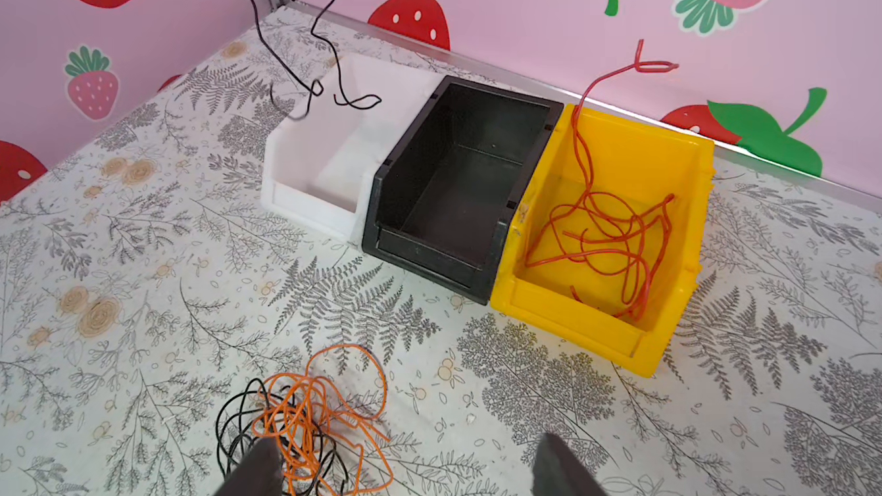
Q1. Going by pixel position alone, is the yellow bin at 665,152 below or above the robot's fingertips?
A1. above

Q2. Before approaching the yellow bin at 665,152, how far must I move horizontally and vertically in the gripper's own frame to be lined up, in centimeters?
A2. 22.0 right, 4.0 down

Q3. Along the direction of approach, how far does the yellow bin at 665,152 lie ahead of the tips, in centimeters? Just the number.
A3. 28.8

